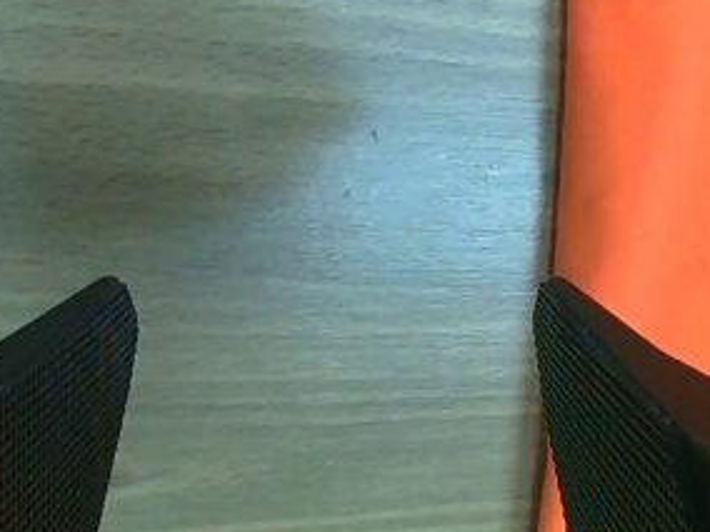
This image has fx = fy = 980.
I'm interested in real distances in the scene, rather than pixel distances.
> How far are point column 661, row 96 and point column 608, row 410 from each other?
Straight-line distance, point column 661, row 96 to point column 608, row 410: 115 mm.
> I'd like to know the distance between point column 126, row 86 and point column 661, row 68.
From point column 126, row 86 to point column 661, row 68 it is 108 mm.
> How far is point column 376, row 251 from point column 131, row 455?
Straight-line distance, point column 376, row 251 to point column 131, row 455: 65 mm.
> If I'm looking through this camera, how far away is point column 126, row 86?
From the lens, point column 126, row 86 is about 174 mm away.
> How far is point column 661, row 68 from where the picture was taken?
Point column 661, row 68 appears at a camera distance of 198 mm.
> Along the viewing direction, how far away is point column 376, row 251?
Point column 376, row 251 lies at roughly 201 mm from the camera.
